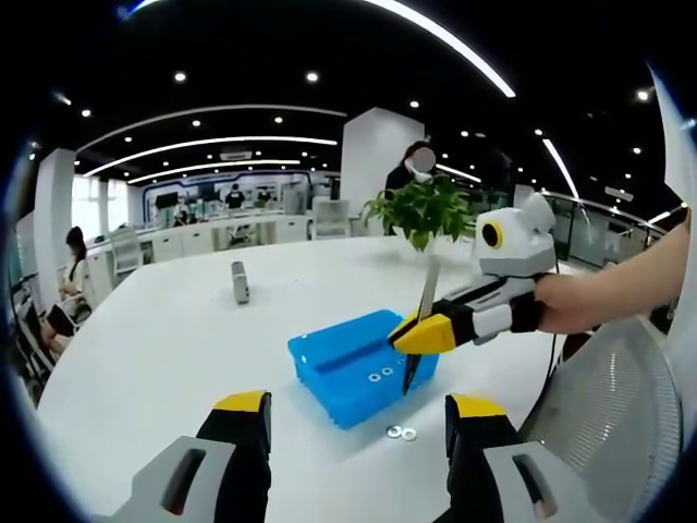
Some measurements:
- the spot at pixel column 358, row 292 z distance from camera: 54.8 cm.
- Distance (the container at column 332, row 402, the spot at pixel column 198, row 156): 614.8 cm.
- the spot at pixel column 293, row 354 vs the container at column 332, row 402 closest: The container at column 332, row 402.
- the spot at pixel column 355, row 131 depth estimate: 323.2 cm.
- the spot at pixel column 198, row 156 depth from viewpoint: 380.3 cm.
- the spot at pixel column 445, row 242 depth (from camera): 134.0 cm.
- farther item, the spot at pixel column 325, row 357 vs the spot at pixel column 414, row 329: The spot at pixel column 325, row 357.
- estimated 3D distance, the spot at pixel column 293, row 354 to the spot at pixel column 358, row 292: 32.2 cm.
